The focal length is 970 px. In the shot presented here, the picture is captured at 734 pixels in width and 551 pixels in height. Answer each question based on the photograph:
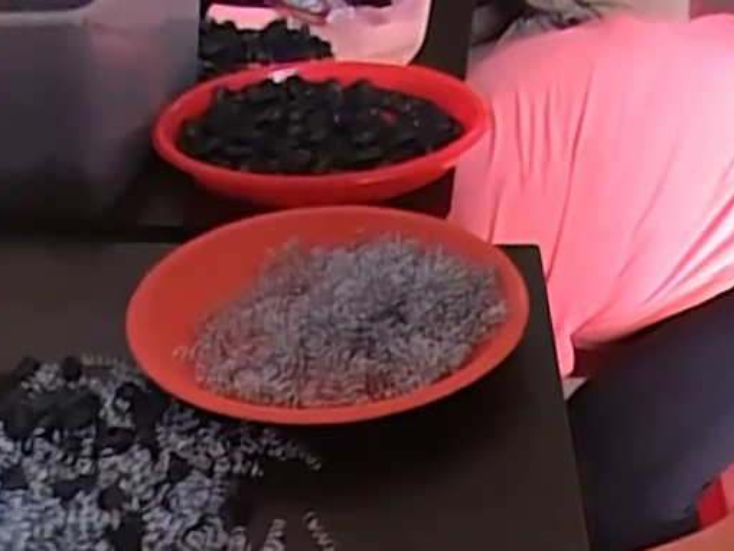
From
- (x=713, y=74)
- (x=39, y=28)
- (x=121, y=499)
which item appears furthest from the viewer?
(x=713, y=74)

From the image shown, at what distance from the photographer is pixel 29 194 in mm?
679

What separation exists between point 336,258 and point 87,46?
0.715 ft

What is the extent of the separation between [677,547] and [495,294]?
208mm

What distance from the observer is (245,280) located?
555 mm

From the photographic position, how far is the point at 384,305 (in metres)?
0.486

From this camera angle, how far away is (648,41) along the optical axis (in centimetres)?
95.1

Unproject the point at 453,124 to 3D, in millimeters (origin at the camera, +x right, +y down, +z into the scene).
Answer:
(67, -116, 747)

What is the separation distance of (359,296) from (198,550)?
161 millimetres

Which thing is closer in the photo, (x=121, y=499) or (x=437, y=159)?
(x=121, y=499)

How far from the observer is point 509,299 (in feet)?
1.577

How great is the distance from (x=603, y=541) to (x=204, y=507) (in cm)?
52.8

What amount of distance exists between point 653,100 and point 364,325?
526 mm

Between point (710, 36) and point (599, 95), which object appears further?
point (710, 36)

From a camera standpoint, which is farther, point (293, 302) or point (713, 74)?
point (713, 74)

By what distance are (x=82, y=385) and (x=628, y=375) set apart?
21.98 inches

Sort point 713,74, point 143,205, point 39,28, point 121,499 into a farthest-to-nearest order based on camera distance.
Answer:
point 713,74 → point 143,205 → point 39,28 → point 121,499

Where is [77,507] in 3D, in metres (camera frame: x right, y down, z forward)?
(-0.118, 0.094, 0.393)

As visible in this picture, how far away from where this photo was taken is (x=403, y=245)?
53.9 centimetres

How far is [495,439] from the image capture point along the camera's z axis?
444 millimetres

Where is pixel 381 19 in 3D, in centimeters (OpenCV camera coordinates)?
(1.6, -28.6, 108.3)

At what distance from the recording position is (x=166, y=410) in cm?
44.8

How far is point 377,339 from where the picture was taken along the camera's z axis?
474mm
